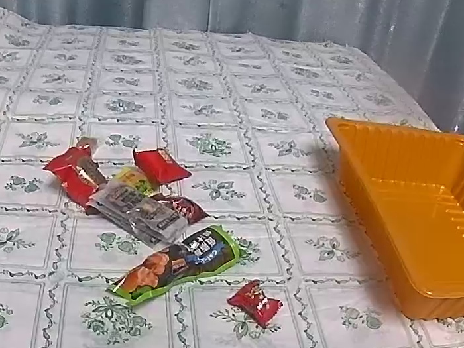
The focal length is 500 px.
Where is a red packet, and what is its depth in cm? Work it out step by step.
Location: (249, 297)
Edge pixels: (239, 289), (275, 314)
Apparent span = √((275 − 239)² + (314 − 289)²) = 44 px
Actual span ≈ 3.6 cm
Depth = focal length × actual span ÷ apparent span = 500 × 3.6 ÷ 44 = 40.9 cm
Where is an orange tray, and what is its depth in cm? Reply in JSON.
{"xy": [459, 243], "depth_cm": 48.6}
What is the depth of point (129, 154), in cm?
55.9
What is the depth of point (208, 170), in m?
0.547
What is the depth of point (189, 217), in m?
0.469
